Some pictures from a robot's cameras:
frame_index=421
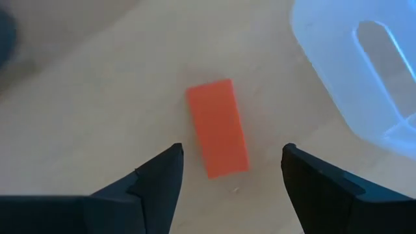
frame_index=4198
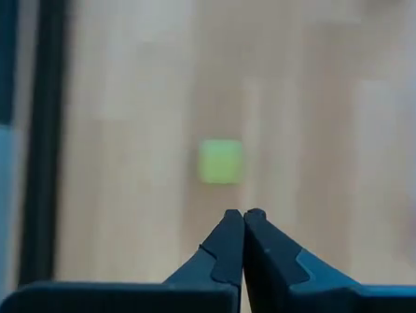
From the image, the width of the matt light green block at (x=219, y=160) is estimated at 36 mm.
